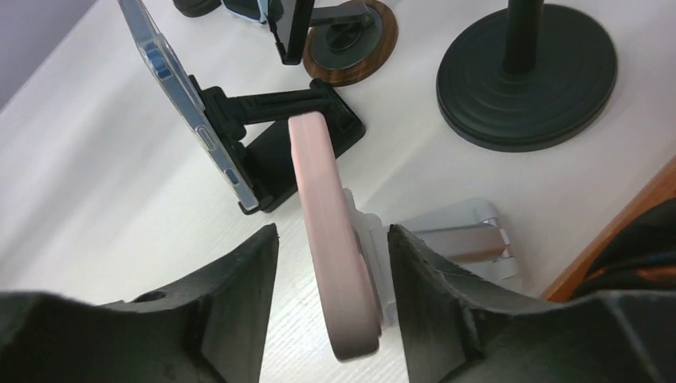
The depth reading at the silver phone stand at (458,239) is 183 millimetres.
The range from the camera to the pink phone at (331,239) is 103 millimetres.
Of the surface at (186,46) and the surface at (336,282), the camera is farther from the surface at (186,46).
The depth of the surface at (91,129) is 457 millimetres.
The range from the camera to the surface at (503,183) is 230 millimetres.
